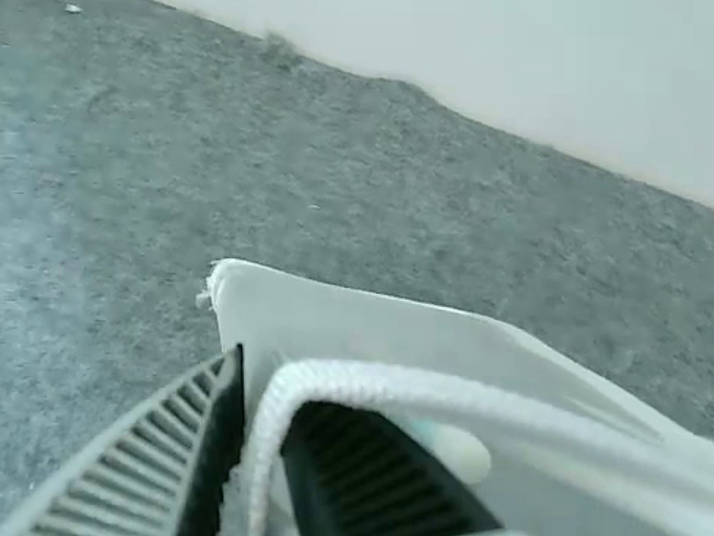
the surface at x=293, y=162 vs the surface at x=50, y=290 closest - The surface at x=50, y=290.
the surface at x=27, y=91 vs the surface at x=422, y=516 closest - The surface at x=422, y=516.
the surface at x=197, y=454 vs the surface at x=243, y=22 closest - The surface at x=197, y=454.
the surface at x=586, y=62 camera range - 38.2 centimetres.
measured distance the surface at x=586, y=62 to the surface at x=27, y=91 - 31.3 centimetres.
